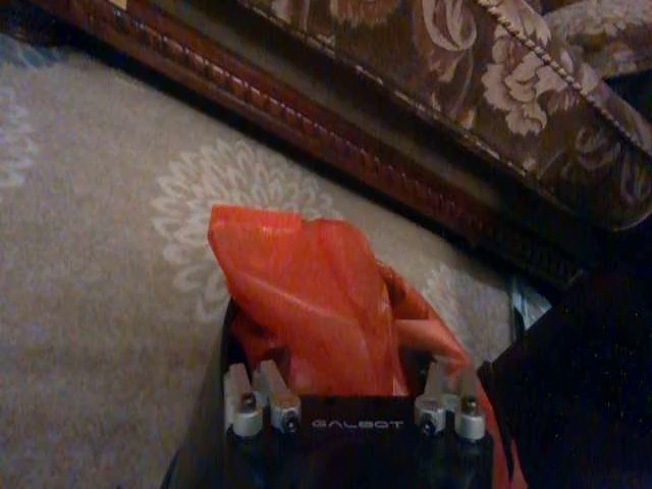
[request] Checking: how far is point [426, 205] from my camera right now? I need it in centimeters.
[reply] 87.6cm, roughly.
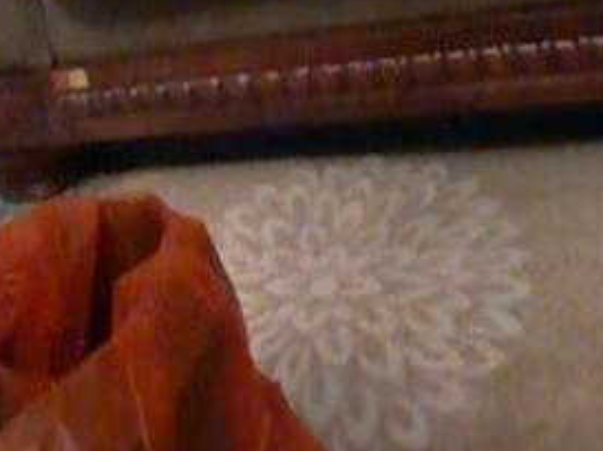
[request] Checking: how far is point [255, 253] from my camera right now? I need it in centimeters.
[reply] 88.7cm, roughly.
